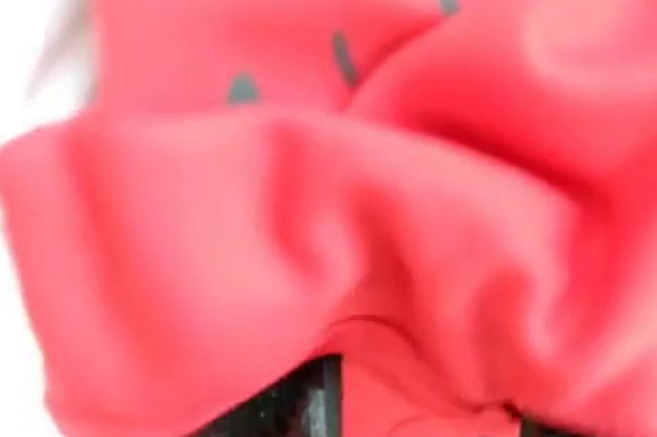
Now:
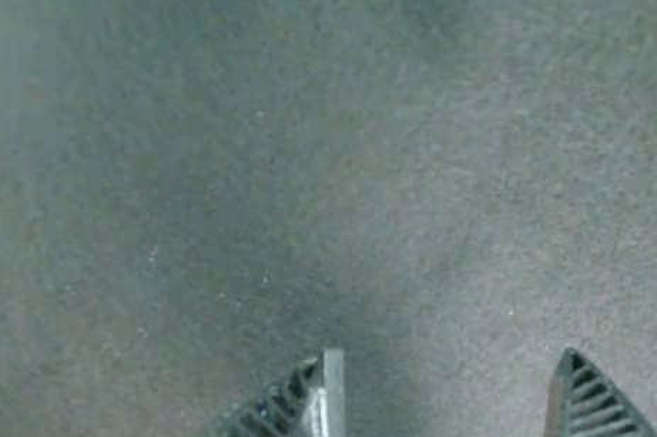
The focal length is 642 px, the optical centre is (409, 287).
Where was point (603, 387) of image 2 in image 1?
on the gripper
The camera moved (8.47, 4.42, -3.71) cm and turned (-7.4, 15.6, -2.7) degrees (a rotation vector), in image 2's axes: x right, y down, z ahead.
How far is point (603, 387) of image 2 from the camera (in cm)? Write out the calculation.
Match in image 1: it moves with the camera, so can't triangulate
Estimated depth ≈ 11.1 cm
